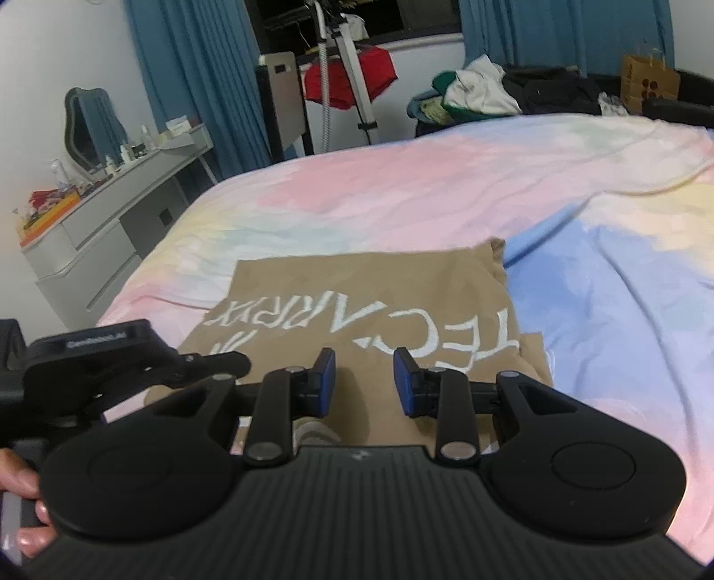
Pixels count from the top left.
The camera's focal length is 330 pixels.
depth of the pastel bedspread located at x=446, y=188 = 420 mm
